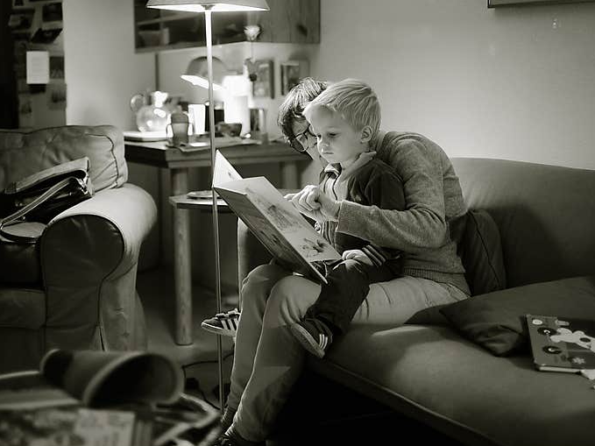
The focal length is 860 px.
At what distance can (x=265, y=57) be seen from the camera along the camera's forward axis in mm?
3825

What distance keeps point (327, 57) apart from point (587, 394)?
220 centimetres

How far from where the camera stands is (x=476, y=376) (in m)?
1.62

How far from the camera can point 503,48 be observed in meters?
2.57

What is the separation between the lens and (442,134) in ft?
9.39

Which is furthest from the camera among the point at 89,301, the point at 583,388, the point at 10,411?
the point at 89,301

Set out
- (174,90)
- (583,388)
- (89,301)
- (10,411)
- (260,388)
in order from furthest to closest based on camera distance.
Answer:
(174,90)
(89,301)
(260,388)
(583,388)
(10,411)

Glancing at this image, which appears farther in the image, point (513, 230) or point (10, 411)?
point (513, 230)

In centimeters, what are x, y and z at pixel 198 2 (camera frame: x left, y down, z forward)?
(28, -63, 244)

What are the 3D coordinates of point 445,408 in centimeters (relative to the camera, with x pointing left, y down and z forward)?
(-28, 35, 160)

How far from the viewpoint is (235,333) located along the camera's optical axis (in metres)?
2.27

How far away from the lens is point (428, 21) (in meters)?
2.86

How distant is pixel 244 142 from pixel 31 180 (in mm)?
861

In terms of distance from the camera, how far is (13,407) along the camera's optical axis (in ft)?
3.74

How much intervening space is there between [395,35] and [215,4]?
76 cm

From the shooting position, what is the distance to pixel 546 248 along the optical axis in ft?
6.86

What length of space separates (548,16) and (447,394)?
128cm

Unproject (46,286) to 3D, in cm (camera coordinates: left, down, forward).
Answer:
(79, 20, 268)

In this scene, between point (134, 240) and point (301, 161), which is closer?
point (134, 240)

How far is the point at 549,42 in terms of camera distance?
241cm

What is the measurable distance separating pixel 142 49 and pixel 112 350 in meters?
2.12

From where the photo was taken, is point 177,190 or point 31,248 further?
point 177,190

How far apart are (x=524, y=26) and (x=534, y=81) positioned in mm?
165
